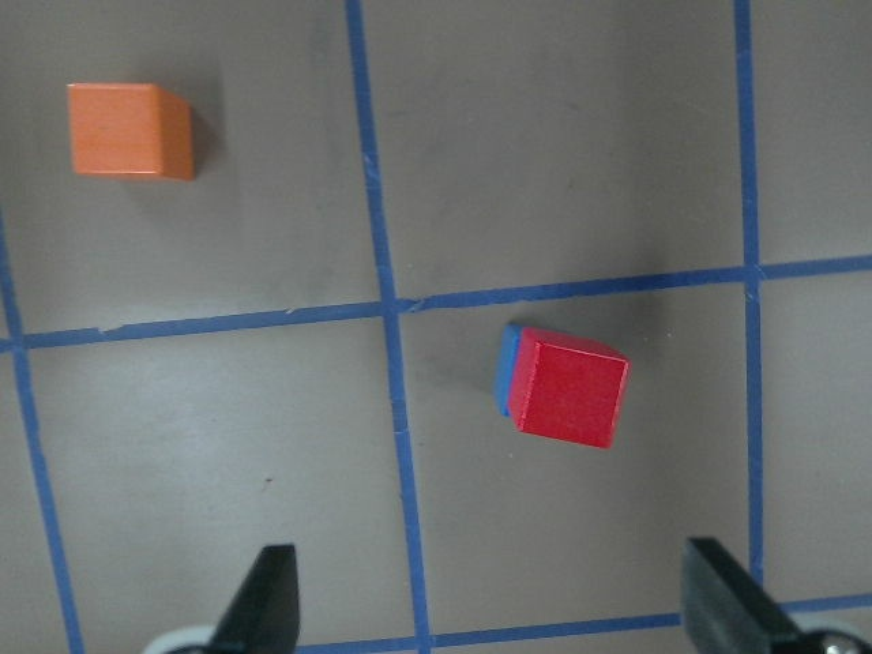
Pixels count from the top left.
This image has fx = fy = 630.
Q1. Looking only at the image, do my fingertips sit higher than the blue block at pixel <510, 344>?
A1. no

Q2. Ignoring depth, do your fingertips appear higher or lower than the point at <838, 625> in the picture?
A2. higher

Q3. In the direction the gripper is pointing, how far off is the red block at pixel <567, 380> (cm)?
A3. 16.6

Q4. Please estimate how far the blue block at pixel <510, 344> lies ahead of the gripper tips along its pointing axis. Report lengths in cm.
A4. 22.1

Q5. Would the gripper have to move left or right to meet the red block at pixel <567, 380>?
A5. right

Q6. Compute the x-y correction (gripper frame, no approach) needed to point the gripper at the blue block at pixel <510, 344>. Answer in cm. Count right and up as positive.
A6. (3.0, 2.3)

